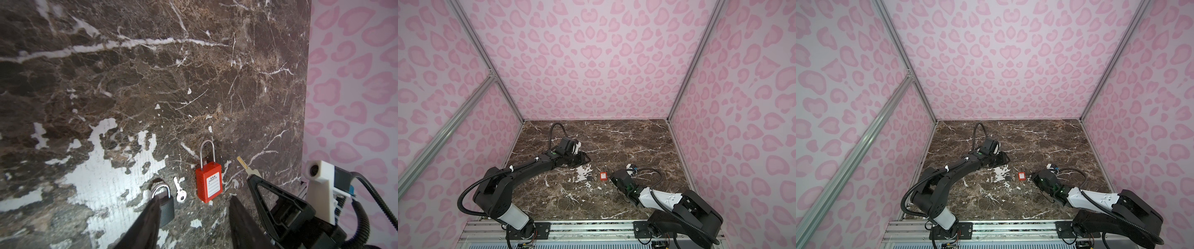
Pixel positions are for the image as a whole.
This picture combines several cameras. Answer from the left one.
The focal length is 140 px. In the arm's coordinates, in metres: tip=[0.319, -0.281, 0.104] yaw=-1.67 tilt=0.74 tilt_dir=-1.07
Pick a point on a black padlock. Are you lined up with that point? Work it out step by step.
Black padlock: at (167, 208)
Spot straight below the gripper: (144, 164)
Error right in the picture ≈ 0.025 m
Error up in the picture ≈ -0.056 m
Picture right, in the arm's axes = (cos(yaw), sin(yaw)) = (cos(-1.67), sin(-1.67)) = (-0.099, -0.995)
Picture up, in the arm's axes = (-sin(yaw), cos(yaw)) = (0.995, -0.099)
Move = error right * picture right + error up * picture up = 0.025 * (-0.099, -0.995) + (-0.056) * (0.995, -0.099) = (-0.058, -0.019) m
Goal = tip + move = (0.319, -0.281) + (-0.058, -0.019) = (0.261, -0.300) m
Distance to move = sqrt((-0.058)^2 + (-0.019)^2) = 0.061 m
Lined up (within 0.02 m)? 0.061 >= 0.02, so no
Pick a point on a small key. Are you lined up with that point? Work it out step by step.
Small key: at (180, 193)
Spot straight below the gripper: (144, 164)
Error right in the picture ≈ 0.050 m
Error up in the picture ≈ -0.049 m
Picture right, in the arm's axes = (cos(yaw), sin(yaw)) = (cos(-1.67), sin(-1.67)) = (-0.099, -0.995)
Picture up, in the arm's axes = (-sin(yaw), cos(yaw)) = (0.995, -0.099)
Move = error right * picture right + error up * picture up = 0.050 * (-0.099, -0.995) + (-0.049) * (0.995, -0.099) = (-0.054, -0.045) m
Goal = tip + move = (0.319, -0.281) + (-0.054, -0.045) = (0.265, -0.326) m
Distance to move = sqrt((-0.054)^2 + (-0.045)^2) = 0.070 m
Lined up (within 0.02 m)? 0.070 >= 0.02, so no
